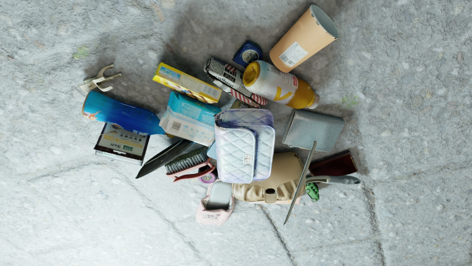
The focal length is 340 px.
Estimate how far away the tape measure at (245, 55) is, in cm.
70.9
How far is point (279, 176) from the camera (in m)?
0.876
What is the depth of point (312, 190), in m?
0.982
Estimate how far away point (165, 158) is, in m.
0.824
